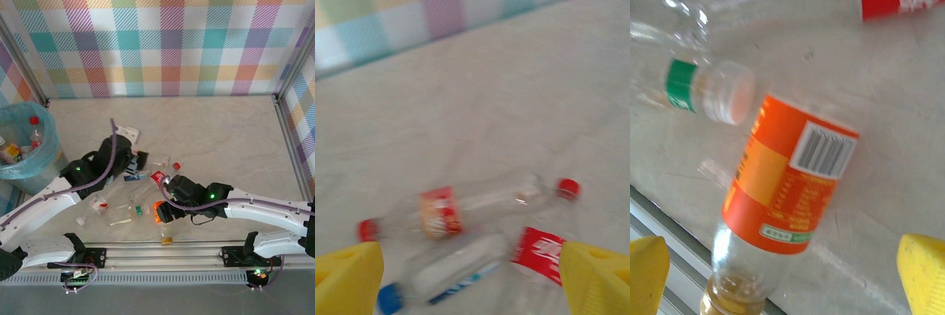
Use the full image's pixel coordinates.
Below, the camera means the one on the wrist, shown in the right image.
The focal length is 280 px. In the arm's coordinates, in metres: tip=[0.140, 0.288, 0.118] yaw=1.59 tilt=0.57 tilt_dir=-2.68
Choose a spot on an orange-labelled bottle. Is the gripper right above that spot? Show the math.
Orange-labelled bottle: pixel (787, 178)
Where the gripper would land: (810, 215)
Error right in the picture ~ -0.010 m
Error up in the picture ~ 0.020 m
Picture right, in the arm's axes = (cos(yaw), sin(yaw)) = (cos(1.59), sin(1.59)) = (-0.019, 1.000)
Picture up, in the arm's axes = (-sin(yaw), cos(yaw)) = (-1.000, -0.019)
Move = error right * picture right + error up * picture up = -0.010 * (-0.019, 1.000) + 0.020 * (-1.000, -0.019) = (-0.020, -0.010) m
New position = tip + move = (0.140, 0.288) + (-0.020, -0.010) = (0.120, 0.278) m
Length of the move = sqrt((-0.020)**2 + (-0.010)**2) = 0.022 m
Lined up (within 0.02 m)? 0.022 >= 0.02, so no
